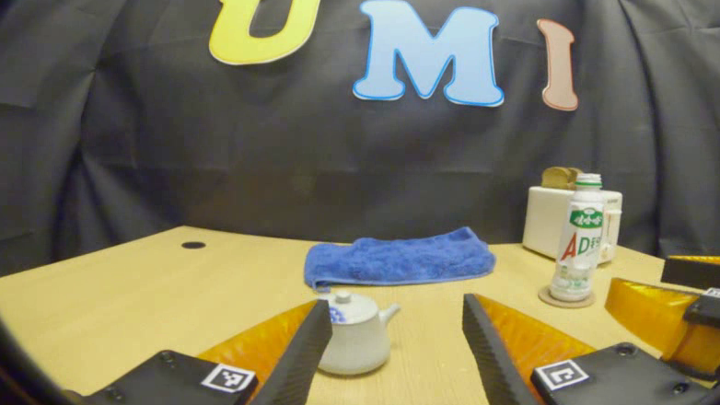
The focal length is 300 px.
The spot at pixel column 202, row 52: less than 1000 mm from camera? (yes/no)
yes

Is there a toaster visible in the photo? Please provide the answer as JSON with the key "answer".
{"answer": "yes"}

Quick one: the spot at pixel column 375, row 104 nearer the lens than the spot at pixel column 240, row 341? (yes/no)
no

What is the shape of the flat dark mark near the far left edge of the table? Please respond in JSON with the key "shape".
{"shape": "oval"}

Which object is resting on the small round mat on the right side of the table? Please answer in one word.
Bottle

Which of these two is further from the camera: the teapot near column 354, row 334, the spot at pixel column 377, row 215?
the spot at pixel column 377, row 215

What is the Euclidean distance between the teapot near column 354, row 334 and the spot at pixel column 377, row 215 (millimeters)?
474 mm

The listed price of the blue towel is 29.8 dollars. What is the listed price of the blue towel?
The listed price of the blue towel is 29.8 dollars.

